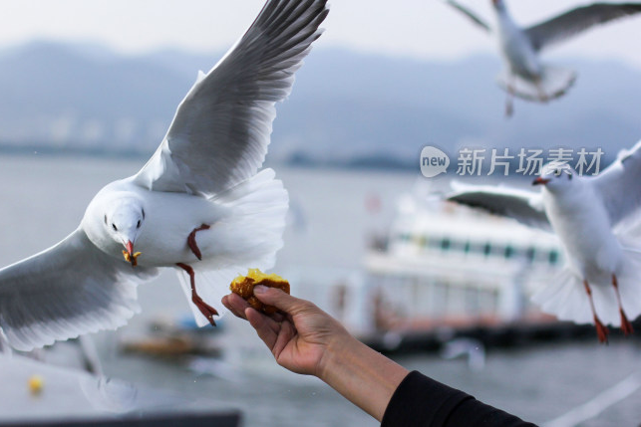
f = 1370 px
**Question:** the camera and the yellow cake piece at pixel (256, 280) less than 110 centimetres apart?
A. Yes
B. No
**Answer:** B.

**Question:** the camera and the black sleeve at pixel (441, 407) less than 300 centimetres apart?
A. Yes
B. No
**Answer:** A.

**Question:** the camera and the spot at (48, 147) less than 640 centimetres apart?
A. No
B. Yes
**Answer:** B.

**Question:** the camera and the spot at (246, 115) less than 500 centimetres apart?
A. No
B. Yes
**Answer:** B.

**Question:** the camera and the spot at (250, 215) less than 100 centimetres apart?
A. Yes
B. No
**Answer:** B.

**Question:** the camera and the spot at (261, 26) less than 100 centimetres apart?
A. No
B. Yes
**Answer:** A.

